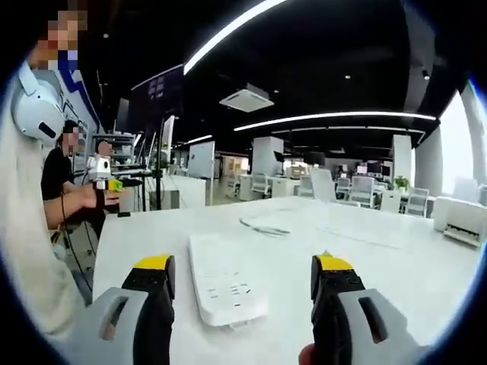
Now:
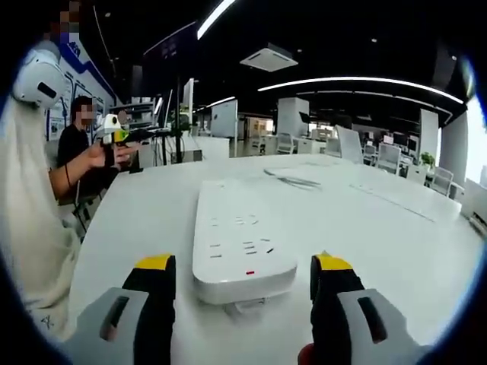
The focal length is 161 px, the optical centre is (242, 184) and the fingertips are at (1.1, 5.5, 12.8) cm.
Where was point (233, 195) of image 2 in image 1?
[217, 250]
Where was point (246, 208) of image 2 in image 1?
[229, 259]
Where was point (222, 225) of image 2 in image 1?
[213, 275]
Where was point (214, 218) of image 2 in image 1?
[205, 270]
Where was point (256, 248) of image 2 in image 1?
[238, 290]
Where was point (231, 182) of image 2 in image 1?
[214, 237]
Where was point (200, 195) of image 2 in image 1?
[191, 249]
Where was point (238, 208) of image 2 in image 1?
[223, 261]
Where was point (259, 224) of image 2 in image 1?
[239, 273]
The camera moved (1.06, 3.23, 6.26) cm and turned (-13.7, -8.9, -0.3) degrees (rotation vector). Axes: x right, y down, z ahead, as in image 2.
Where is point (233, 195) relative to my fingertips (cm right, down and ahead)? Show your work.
Match in image 1: (217, 250)
Lens distortion: too large to triangulate
Depth by eye ≈ 20.5 cm
Right of the camera = (x - centre x) * depth / focal length = (233 - 242) * 20.5 / 161 = -1.1 cm
Down from the camera = (y - centre y) * depth / focal length = (195 - 184) * 20.5 / 161 = 1.4 cm
From the fingertips = (right, down, depth) - fingertips = (-1.1, 1.4, 20.5) - (1.1, 5.5, 12.8) = (-2.2, -4.1, 7.7) cm
Between the fingers? no
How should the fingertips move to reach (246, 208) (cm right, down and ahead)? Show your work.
Match in image 1: (229, 259)
Lens distortion: too large to triangulate
Depth by eye ≈ 17.0 cm
Right of the camera = (x - centre x) * depth / focal length = (246 - 242) * 17.0 / 161 = 0.4 cm
Down from the camera = (y - centre y) * depth / focal length = (208 - 184) * 17.0 / 161 = 2.5 cm
From the fingertips = (right, down, depth) - fingertips = (0.4, 2.5, 17.0) - (1.1, 5.5, 12.8) = (-0.7, -3.0, 4.2) cm
Between the fingers? no
